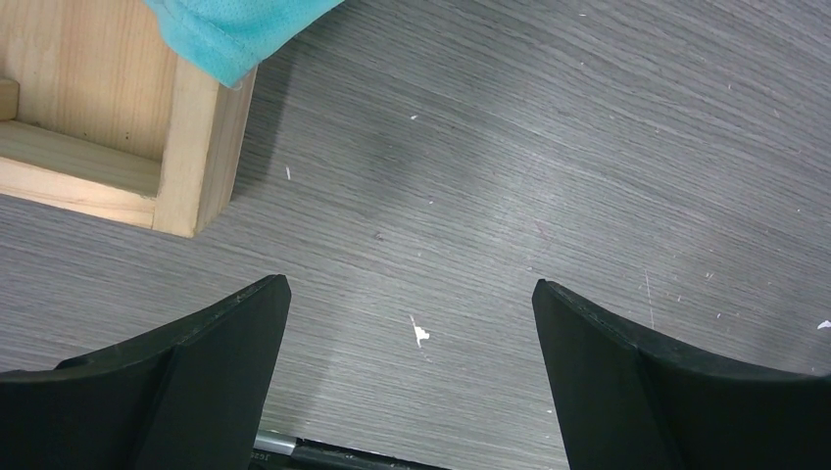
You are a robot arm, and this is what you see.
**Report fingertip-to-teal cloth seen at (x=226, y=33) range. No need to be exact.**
Roughly 106 millimeters.

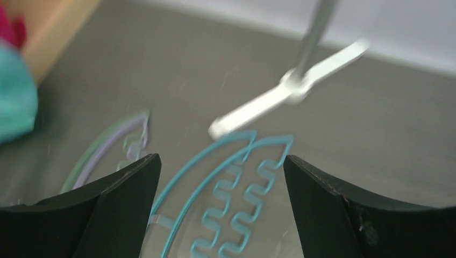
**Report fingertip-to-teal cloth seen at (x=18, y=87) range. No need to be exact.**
Roughly 382 millimeters.

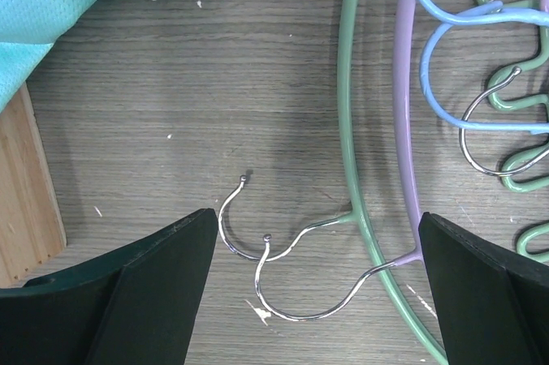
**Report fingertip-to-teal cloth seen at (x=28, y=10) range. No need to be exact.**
Roughly 118 millimeters.

